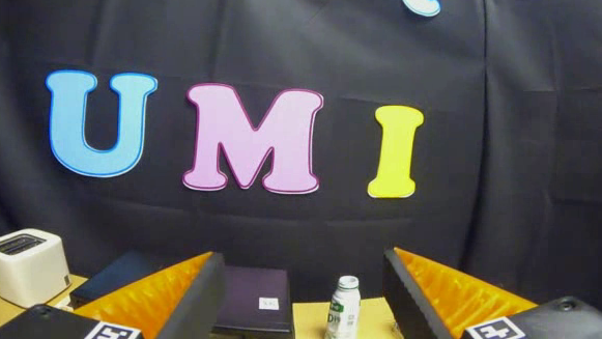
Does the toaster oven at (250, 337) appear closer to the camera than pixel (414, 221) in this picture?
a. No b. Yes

b

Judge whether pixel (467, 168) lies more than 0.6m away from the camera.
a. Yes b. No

a

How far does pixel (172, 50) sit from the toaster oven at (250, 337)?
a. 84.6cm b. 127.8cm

a

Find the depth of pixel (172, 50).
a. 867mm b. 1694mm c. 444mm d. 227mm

a

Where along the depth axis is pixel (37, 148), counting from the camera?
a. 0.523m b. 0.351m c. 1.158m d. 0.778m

d

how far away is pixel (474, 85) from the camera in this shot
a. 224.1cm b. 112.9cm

b

